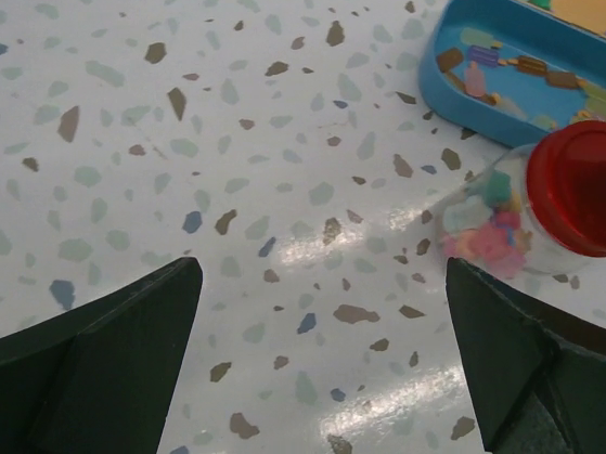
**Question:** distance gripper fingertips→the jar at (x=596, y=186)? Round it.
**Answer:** 13 cm

